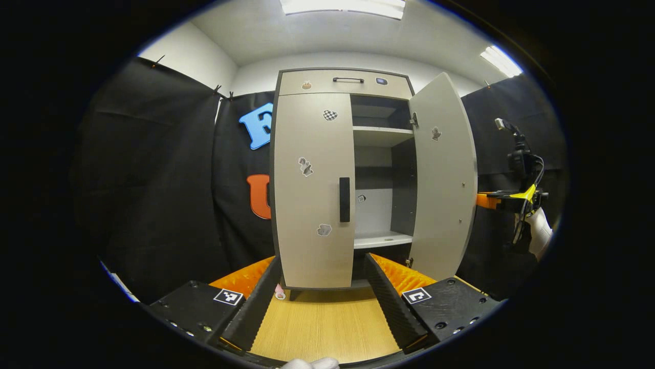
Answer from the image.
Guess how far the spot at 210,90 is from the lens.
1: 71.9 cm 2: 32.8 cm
1: 71.9 cm
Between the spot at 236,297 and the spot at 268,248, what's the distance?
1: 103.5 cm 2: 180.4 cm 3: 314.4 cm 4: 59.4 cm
1: 103.5 cm
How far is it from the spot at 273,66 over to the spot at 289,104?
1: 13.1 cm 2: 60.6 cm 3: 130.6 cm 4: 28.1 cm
3: 130.6 cm
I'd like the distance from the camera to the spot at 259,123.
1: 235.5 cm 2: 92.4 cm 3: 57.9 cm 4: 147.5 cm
2: 92.4 cm
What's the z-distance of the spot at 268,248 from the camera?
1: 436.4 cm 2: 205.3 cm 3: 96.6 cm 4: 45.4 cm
3: 96.6 cm
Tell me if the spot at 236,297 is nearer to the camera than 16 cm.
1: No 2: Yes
2: Yes
